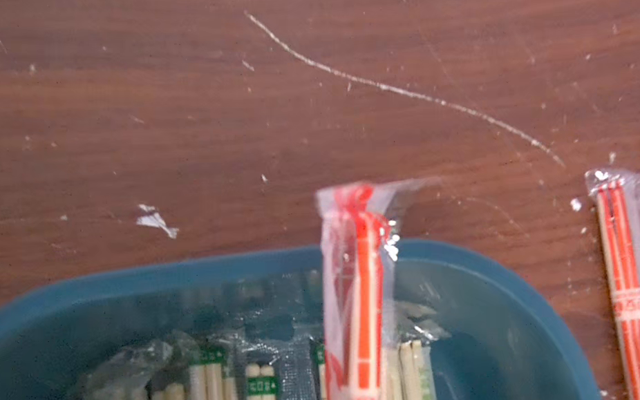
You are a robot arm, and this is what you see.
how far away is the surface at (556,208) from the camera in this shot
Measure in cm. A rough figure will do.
19
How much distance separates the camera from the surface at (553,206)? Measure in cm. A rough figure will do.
19
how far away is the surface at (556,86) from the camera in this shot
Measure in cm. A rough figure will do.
21
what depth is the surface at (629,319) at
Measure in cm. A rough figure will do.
17
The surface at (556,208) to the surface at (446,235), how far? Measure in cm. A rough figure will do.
5
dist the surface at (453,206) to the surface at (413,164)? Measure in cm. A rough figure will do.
2
